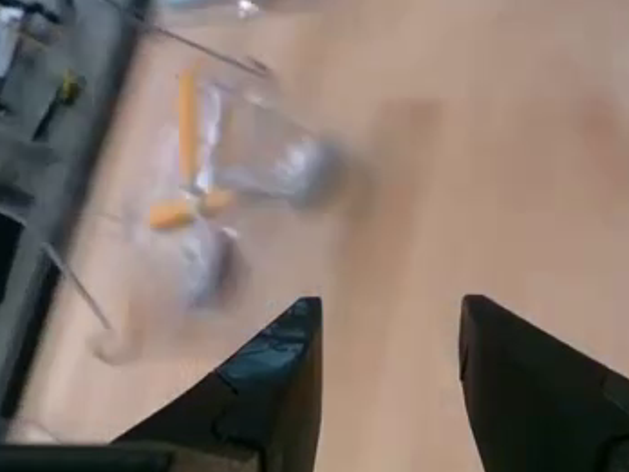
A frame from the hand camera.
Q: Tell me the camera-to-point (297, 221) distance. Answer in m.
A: 0.382 m
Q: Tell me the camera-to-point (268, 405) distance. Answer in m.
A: 0.065 m
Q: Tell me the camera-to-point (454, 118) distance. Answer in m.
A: 0.332 m
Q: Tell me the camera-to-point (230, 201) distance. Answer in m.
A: 0.427 m
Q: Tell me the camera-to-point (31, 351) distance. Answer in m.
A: 0.526 m
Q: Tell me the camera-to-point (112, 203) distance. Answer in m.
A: 0.519 m
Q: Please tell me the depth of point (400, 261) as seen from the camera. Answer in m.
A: 0.327 m
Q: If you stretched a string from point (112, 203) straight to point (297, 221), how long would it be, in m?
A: 0.216 m
